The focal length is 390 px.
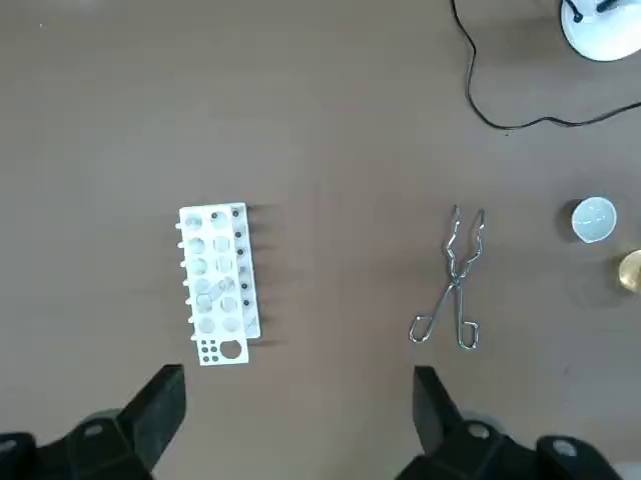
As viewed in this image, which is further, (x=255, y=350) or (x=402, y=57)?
(x=255, y=350)

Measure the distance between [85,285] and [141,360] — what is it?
0.155m

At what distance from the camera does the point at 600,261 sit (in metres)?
0.607

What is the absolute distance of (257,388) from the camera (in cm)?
65.6

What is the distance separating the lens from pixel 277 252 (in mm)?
617

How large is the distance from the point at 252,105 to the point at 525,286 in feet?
1.675

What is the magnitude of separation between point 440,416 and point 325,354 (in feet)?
1.818

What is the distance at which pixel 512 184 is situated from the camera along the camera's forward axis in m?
0.591

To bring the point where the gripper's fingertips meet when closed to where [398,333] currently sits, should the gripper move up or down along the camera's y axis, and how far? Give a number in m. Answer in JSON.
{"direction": "down", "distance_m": 0.093}

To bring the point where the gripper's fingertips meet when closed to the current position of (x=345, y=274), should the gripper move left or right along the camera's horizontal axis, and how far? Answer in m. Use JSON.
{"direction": "right", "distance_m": 0.045}

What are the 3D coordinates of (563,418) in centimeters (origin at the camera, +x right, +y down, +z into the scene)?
(40.8, 29.4, 65.2)

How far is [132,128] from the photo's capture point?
592mm

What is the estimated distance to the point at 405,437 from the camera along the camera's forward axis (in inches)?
26.16

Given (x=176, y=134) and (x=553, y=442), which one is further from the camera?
(x=176, y=134)

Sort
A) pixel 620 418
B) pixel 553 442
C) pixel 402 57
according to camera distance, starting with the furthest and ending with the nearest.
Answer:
pixel 620 418 > pixel 402 57 > pixel 553 442

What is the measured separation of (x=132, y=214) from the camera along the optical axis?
2.011 feet

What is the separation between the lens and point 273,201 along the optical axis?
604 mm

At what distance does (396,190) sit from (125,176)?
1.381 feet

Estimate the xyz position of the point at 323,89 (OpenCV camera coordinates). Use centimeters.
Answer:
(0.1, -23.2, 57.6)

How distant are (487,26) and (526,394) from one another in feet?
1.916

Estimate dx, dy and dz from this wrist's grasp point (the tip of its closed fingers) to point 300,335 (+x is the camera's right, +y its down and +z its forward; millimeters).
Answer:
(-27, 97, 483)

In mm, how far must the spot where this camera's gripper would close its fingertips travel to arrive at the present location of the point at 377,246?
468

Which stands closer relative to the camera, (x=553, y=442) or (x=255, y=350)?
(x=553, y=442)

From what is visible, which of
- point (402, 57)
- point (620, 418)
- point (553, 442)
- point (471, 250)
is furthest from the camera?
point (620, 418)

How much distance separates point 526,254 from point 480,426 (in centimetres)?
58.5

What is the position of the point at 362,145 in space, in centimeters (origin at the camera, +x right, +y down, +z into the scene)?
(6.0, -15.2, 58.8)

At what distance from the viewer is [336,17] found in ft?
1.834
